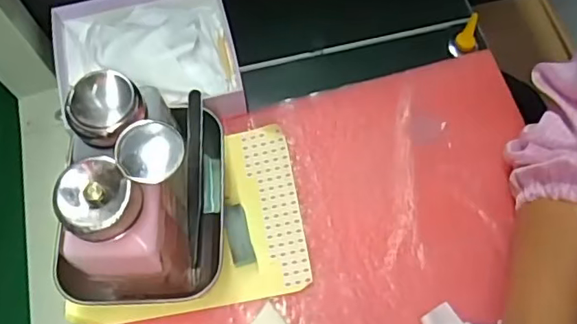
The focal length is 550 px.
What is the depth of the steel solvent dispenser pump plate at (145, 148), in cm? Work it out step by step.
Opposite edges: (114, 151), (185, 151)
True span across the view ≈ 3.5 cm
Span in the image = 185 − 114 = 71 px
Distance from the camera = focal length × true span ÷ span in the image = 550 × 3.5 ÷ 71 = 27.1 cm
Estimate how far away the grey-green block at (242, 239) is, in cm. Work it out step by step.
Opposite edges: (230, 204), (245, 265)
True span across the view ≈ 4.4 cm
Span in the image = √((245 − 230)² + (265 − 204)²) = 63 px
Distance from the camera = focal length × true span ÷ span in the image = 550 × 4.4 ÷ 63 = 38.4 cm
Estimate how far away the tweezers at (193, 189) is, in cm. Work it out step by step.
Opposite edges: (194, 90), (194, 266)
True span across the view ≈ 12.0 cm
Span in the image = 266 − 90 = 176 px
Distance from the camera = focal length × true span ÷ span in the image = 550 × 12.0 ÷ 176 = 37.5 cm
